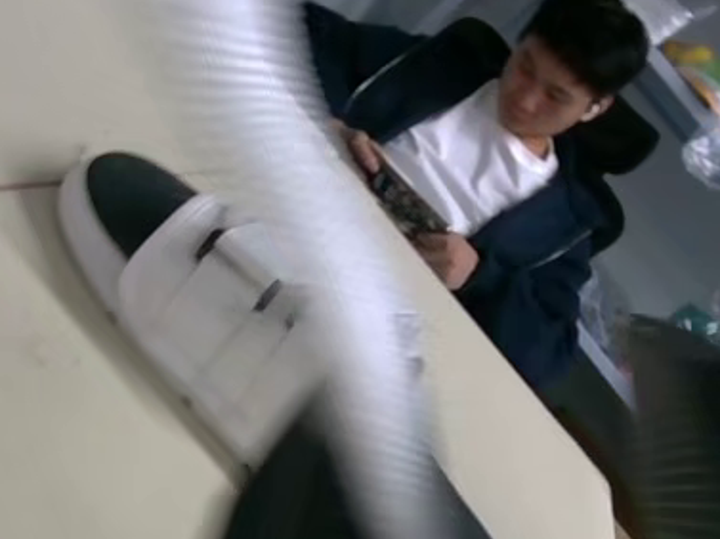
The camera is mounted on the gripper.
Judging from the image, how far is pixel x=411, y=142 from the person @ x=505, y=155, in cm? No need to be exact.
The actual distance between pixel x=411, y=142 and the person @ x=505, y=155 is close to 17 cm.
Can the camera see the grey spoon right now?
no
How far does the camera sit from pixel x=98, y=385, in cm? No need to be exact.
The distance between the camera and pixel x=98, y=385 comes out to 27 cm.
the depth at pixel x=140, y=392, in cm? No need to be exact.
From where the picture was taken, pixel x=140, y=392 is about 29 cm away.
